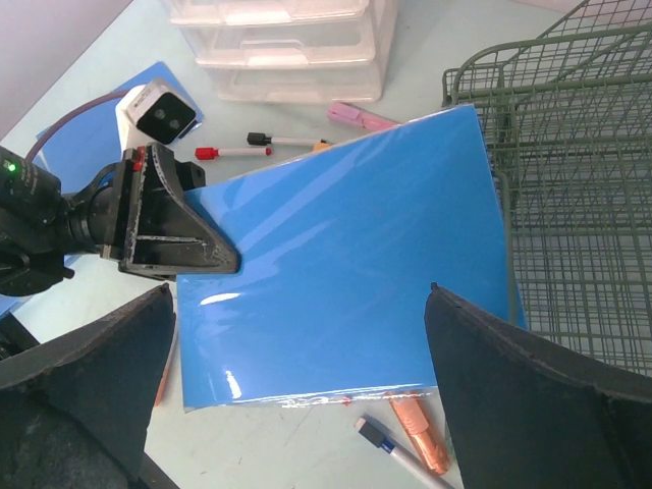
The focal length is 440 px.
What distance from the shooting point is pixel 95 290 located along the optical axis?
537mm

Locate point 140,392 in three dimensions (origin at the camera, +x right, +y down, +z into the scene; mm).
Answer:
(-49, 39, 113)

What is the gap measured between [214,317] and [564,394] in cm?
25.7

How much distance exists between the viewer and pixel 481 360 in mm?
105

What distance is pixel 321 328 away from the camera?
0.897 feet

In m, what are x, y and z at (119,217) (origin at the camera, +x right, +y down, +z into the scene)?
(-0.152, -0.020, 0.314)

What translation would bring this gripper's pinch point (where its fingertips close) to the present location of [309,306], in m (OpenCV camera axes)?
(-0.002, 0.022, 0.131)

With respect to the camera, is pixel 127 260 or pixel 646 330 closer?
pixel 127 260

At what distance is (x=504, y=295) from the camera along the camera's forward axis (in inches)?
9.61

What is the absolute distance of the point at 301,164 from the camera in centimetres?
30.2

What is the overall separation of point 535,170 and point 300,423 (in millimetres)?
359

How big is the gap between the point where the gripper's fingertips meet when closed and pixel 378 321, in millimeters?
123

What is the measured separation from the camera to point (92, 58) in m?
0.728

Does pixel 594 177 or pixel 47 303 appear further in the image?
pixel 47 303

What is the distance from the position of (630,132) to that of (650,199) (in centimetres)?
8.0

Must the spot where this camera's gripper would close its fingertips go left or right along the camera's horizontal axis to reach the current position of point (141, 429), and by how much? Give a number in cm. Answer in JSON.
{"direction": "left", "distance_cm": 4.0}

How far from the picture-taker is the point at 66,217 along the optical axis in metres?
0.345

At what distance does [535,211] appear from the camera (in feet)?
1.515

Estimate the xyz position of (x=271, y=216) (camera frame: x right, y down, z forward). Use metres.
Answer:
(-0.038, -0.019, 0.302)

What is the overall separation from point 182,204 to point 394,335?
0.175m

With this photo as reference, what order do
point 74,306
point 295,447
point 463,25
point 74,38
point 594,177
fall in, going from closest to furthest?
point 295,447, point 594,177, point 74,306, point 463,25, point 74,38

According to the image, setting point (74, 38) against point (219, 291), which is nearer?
point (219, 291)

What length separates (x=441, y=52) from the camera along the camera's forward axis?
576mm

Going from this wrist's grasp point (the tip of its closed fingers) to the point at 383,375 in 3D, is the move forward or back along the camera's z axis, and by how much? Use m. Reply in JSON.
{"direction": "forward", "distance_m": 0.105}

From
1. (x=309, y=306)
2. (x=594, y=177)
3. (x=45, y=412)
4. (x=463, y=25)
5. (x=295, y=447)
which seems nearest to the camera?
(x=45, y=412)

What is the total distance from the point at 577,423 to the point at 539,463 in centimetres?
1.6

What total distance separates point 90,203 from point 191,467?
27.6 cm
